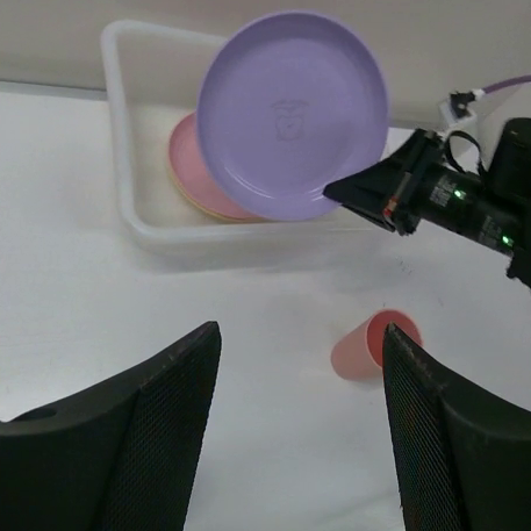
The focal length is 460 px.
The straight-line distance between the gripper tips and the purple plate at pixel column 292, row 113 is 36.5 cm.
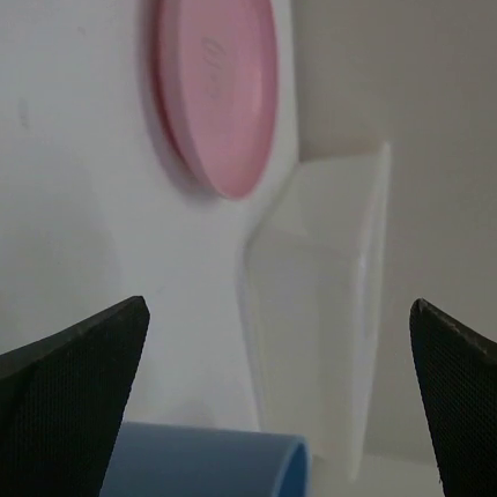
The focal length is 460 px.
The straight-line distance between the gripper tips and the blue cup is 7.7 cm.
